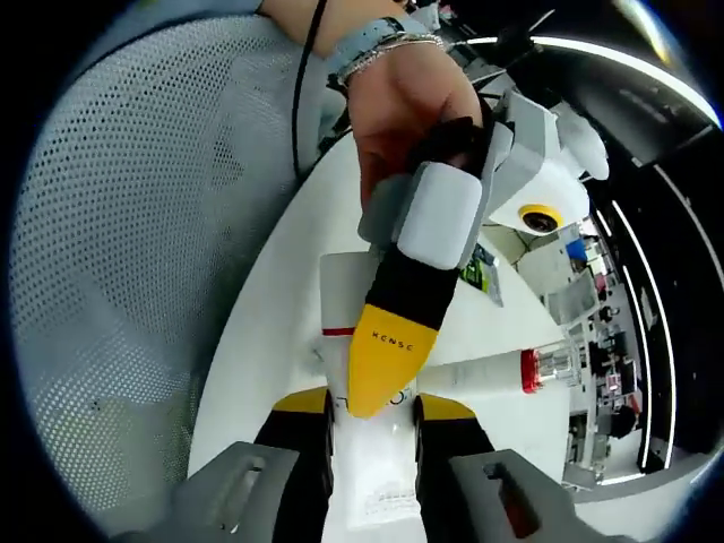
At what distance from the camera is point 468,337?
32.2cm

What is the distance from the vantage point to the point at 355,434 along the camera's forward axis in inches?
3.45

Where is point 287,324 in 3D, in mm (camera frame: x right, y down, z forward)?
(-72, 33, 183)

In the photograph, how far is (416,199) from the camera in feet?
0.21

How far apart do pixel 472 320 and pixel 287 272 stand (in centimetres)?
27.2

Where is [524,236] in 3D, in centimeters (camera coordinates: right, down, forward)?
(218.2, -68.5, 301.9)

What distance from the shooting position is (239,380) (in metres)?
0.14

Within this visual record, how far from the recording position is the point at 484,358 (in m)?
0.20

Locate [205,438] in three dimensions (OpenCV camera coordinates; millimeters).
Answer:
(-121, 109, 108)

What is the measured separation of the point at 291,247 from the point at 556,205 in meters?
0.21

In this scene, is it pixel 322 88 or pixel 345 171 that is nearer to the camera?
pixel 322 88

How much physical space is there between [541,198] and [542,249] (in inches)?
118.51

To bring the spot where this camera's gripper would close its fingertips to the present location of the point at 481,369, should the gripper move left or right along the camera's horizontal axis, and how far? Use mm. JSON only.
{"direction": "right", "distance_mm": 80}

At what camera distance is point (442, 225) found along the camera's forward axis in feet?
0.21

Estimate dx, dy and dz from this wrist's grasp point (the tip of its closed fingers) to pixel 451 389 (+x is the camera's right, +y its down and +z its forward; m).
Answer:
(0.059, 0.045, 0.075)

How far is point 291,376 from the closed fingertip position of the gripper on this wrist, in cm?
8.9

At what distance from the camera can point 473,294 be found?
0.37 meters

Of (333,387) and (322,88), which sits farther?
(322,88)

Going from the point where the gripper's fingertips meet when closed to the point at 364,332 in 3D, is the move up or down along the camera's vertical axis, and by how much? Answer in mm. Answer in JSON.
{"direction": "up", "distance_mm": 41}

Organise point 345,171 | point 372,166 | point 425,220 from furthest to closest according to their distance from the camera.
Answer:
point 345,171
point 372,166
point 425,220

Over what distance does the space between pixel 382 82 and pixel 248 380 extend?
20.4 centimetres

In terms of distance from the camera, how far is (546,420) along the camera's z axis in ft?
1.53

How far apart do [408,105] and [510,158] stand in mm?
52

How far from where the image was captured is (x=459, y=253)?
0.07 meters

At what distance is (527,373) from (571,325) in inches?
72.33

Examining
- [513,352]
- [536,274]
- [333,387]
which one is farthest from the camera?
[536,274]

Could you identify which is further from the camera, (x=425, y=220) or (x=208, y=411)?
(x=208, y=411)
